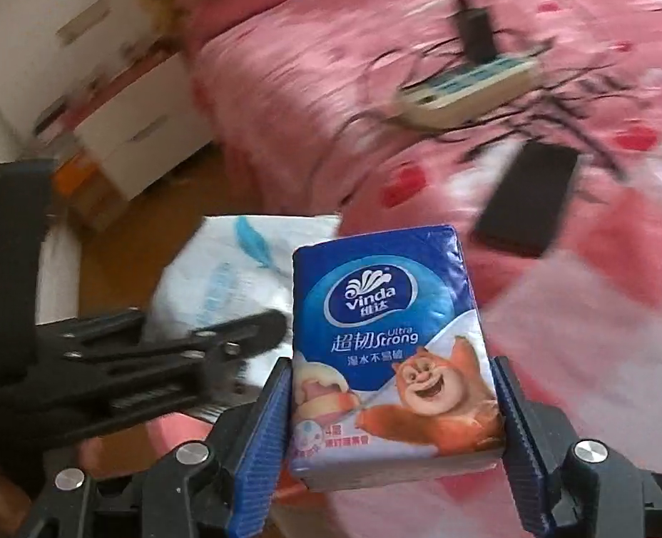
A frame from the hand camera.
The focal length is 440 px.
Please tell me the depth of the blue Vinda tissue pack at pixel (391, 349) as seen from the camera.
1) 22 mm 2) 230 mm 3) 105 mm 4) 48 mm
3)
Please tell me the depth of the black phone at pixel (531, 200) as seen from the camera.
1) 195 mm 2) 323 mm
2)
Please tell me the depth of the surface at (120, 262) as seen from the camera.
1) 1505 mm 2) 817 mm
1)
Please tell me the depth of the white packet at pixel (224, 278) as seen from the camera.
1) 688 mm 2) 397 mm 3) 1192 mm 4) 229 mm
4)
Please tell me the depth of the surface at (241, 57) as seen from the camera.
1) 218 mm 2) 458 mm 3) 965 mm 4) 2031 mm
3)
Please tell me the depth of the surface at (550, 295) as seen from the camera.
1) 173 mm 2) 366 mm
1)
